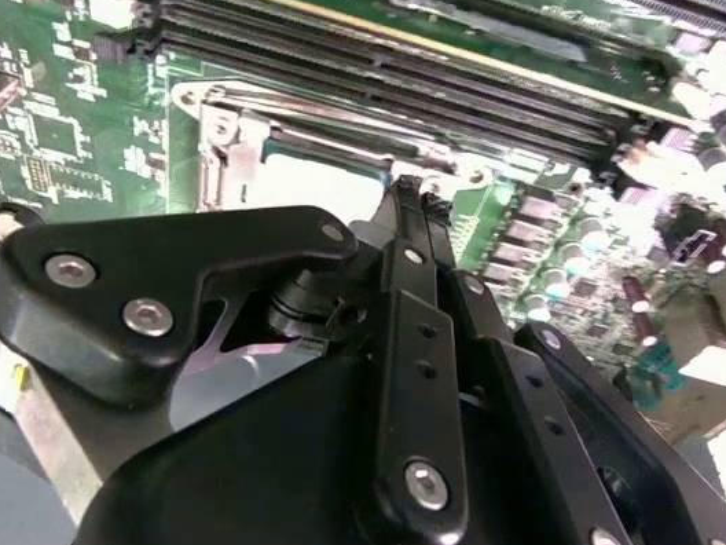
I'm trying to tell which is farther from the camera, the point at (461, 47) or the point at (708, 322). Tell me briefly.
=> The point at (708, 322), by depth.
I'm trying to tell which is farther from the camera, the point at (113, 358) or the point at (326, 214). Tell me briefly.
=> The point at (326, 214), by depth.
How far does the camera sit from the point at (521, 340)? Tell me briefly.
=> The depth is 119 mm.
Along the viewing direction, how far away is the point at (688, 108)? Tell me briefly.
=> 126 mm, roughly.
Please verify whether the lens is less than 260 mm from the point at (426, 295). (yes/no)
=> yes
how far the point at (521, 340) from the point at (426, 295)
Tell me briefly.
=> ~27 mm
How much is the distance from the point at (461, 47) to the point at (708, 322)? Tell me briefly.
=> It comes to 138 mm.
